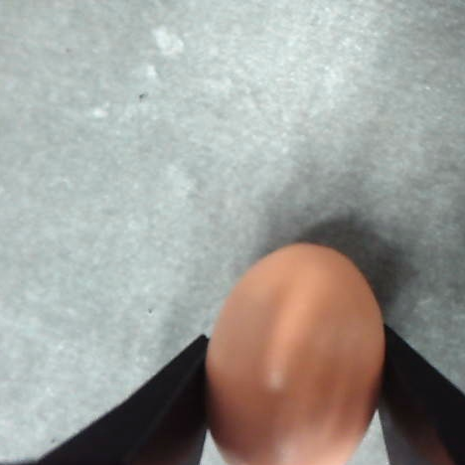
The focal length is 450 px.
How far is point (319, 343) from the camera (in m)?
0.09
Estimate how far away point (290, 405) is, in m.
0.08
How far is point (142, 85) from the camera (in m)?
0.14
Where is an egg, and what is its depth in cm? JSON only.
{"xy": [295, 357], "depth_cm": 8.6}
